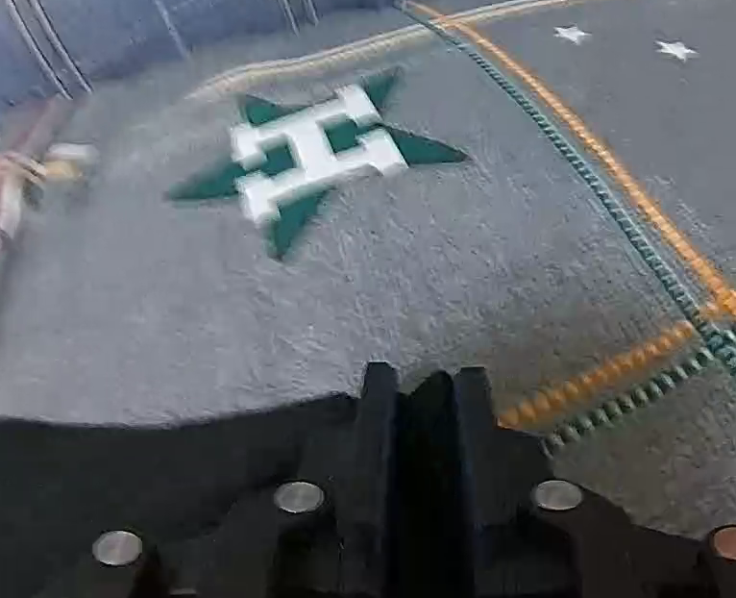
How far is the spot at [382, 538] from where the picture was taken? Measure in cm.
approx. 7.4 centimeters

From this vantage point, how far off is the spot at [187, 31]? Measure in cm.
approx. 32.2 centimeters

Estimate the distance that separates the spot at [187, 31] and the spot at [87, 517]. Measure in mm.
approx. 291 millimeters

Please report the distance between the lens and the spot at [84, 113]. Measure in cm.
approx. 28.8 centimeters

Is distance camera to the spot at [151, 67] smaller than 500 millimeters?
yes

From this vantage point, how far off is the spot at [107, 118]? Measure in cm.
approx. 27.3 centimeters

